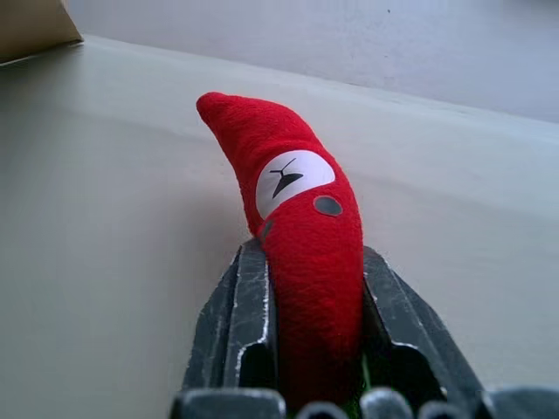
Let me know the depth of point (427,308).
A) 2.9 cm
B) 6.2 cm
B)
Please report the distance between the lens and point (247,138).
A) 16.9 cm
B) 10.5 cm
B)
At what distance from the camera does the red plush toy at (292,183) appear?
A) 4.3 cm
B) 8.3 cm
B)
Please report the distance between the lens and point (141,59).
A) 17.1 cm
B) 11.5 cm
A)
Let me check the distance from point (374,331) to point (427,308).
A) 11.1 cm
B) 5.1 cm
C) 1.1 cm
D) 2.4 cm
C)
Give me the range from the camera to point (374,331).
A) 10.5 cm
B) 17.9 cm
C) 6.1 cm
C)
